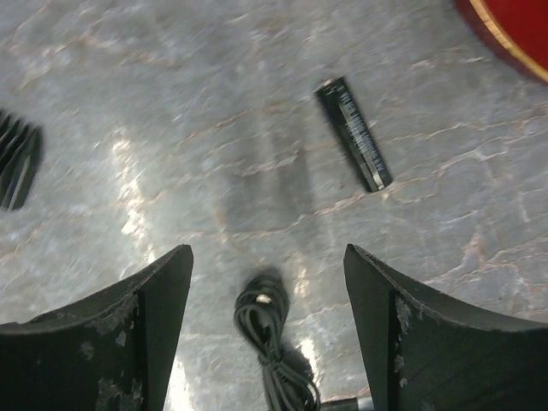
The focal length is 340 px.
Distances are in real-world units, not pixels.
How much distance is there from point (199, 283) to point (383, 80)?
0.541ft

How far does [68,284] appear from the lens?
20.4cm

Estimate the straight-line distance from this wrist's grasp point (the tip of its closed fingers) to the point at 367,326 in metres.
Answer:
0.053

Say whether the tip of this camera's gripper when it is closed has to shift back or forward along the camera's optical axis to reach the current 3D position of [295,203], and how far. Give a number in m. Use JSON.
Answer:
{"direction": "forward", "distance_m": 0.055}

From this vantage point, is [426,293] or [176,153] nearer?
[426,293]

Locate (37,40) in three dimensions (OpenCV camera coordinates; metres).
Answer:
(-0.121, -0.085, 0.170)

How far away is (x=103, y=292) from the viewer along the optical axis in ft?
0.304

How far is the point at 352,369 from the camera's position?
23.9 cm

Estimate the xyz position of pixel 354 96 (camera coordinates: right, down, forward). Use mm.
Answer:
(47, -63, 192)

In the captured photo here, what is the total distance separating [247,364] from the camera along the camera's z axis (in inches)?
9.07

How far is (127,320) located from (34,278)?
0.534ft

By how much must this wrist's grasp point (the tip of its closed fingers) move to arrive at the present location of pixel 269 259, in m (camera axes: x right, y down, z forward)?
(0.000, 0.013, 0.063)

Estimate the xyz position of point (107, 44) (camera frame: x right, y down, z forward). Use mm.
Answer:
(-86, -85, 174)

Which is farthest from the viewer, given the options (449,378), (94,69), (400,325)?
(94,69)

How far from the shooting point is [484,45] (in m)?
0.191

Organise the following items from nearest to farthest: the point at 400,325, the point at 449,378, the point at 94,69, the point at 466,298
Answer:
the point at 449,378 → the point at 400,325 → the point at 94,69 → the point at 466,298

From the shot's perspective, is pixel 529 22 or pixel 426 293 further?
pixel 529 22

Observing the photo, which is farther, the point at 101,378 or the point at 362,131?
the point at 362,131

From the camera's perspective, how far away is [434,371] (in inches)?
2.74

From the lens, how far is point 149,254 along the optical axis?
20.4 centimetres

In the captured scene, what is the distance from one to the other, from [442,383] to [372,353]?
4.6cm

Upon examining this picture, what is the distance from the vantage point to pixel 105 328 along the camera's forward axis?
7.1 cm

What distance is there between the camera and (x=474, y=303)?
234 mm

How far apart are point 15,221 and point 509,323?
0.233 metres

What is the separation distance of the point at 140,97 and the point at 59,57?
0.044 metres

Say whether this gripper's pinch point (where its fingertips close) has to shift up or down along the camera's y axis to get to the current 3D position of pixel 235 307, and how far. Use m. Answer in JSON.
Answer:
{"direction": "down", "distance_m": 0.044}

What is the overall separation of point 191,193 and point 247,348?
112 mm
